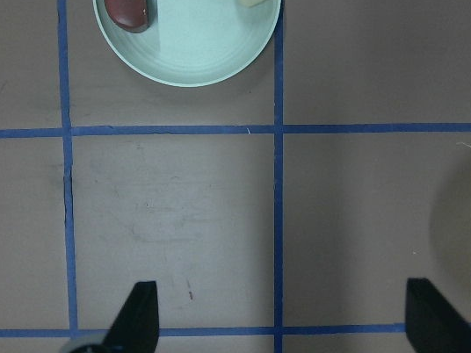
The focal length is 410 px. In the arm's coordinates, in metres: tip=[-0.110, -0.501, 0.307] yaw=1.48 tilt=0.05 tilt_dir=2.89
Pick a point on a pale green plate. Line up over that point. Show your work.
Pale green plate: at (203, 37)
Where the gripper would land: (256, 178)
Offset right in the picture ≈ -0.058 m
Offset up in the picture ≈ 0.159 m
Picture right, in the arm's axes = (cos(yaw), sin(yaw)) = (cos(1.48), sin(1.48)) = (0.091, 0.996)
Picture up, in the arm's axes = (-sin(yaw), cos(yaw)) = (-0.996, 0.091)
Move = offset right × picture right + offset up × picture up = -0.058 × (0.091, 0.996) + 0.159 × (-0.996, 0.091) = (-0.164, -0.043) m
New position = tip + move = (-0.110, -0.501) + (-0.164, -0.043) = (-0.274, -0.544) m
Distance to move = √((-0.164)² + (-0.043)²) = 0.170 m
Lined up to begin with (within 0.02 m)? 0.170 ≥ 0.02, so no
